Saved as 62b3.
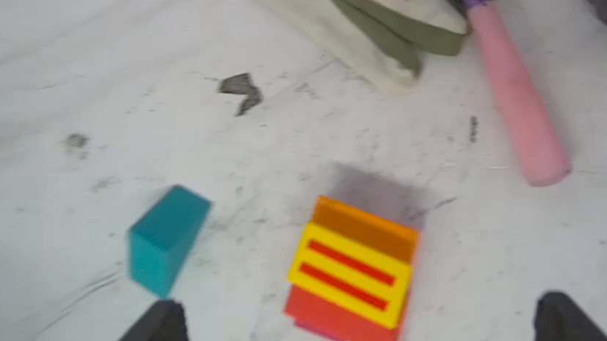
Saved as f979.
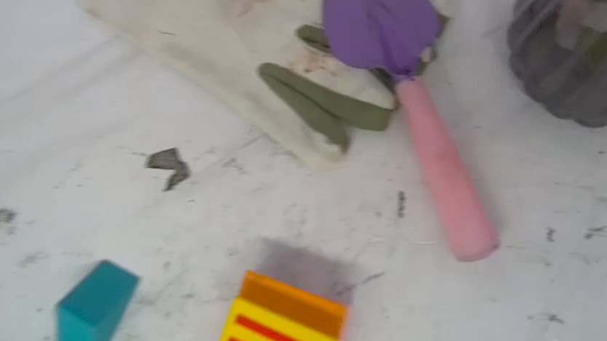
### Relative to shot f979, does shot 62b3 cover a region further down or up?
down

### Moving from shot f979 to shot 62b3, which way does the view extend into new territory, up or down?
down

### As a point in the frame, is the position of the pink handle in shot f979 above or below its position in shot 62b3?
below

